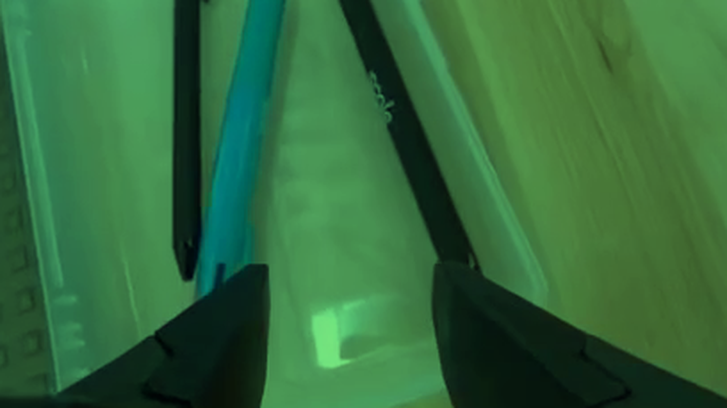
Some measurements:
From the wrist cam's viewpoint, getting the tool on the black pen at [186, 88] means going up.
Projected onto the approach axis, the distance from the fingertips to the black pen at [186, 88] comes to 0.11 m.
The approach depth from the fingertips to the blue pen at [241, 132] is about 0.09 m.
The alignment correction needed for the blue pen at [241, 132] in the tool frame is 0.03 m to the left and 0.01 m up.
